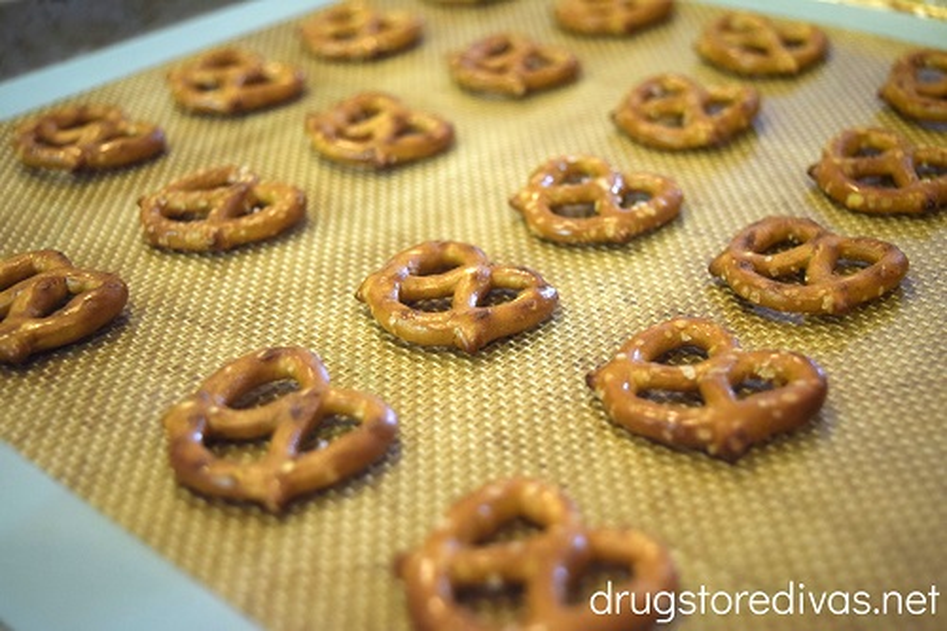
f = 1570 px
[INFO] the surface at <887, 360> distance from lens: 31.3 centimetres
[INFO] the pretzel at <713, 387> distance from lens: 29.8 centimetres
[INFO] the surface at <830, 254> distance from lens: 33.6 centimetres
[INFO] the surface at <656, 194> distance from lens: 36.9 centimetres
[INFO] the surface at <186, 506> distance from lens: 28.4 centimetres
